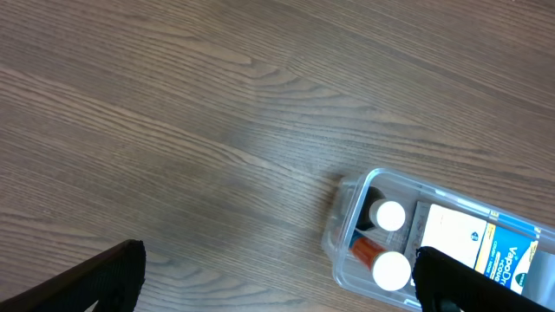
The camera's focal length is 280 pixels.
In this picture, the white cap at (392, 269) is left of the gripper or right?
Right.
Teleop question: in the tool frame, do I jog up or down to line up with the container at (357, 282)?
Down.
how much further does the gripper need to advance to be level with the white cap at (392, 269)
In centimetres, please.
10.8 cm.
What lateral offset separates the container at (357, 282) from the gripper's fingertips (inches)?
Right: 3.7 in.
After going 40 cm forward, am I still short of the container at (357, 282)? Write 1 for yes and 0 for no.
0
